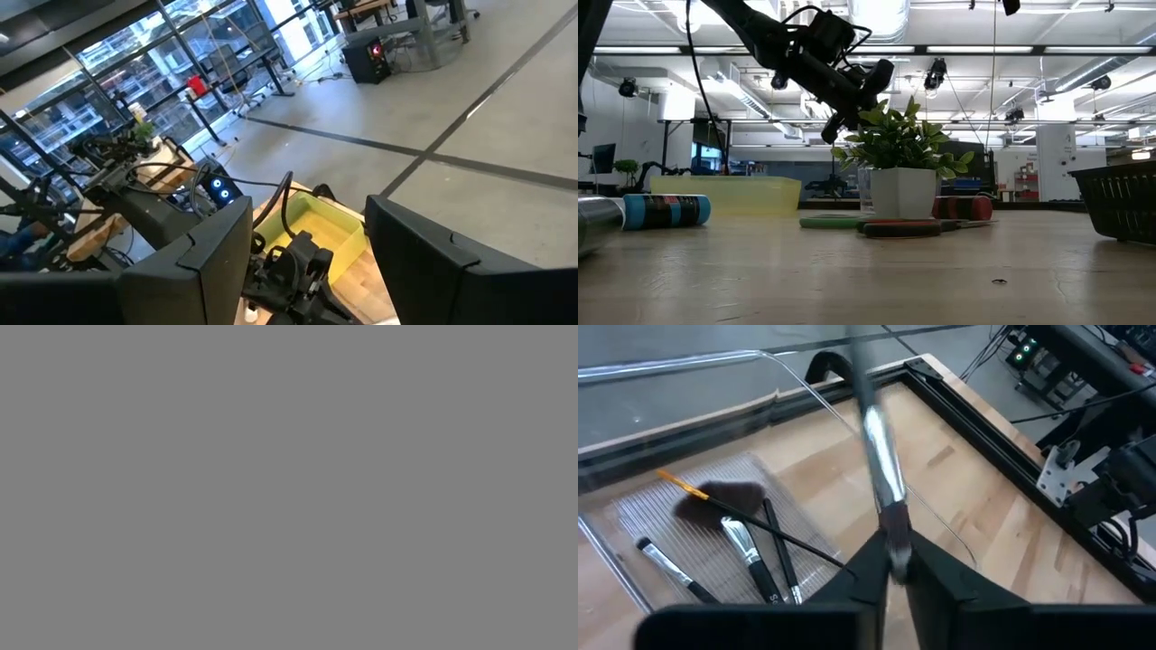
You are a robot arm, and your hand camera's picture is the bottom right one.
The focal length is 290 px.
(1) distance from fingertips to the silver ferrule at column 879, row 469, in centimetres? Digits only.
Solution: 2.8
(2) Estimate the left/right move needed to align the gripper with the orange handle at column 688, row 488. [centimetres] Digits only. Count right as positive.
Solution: -15.2
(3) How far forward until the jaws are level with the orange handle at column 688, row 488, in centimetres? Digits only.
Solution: 11.7
